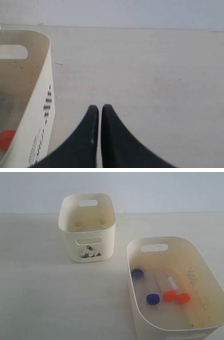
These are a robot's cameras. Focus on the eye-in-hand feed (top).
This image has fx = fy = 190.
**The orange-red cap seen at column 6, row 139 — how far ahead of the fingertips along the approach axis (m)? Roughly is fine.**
0.13 meters

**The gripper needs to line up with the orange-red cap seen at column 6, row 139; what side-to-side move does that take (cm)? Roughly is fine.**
left 14 centimeters

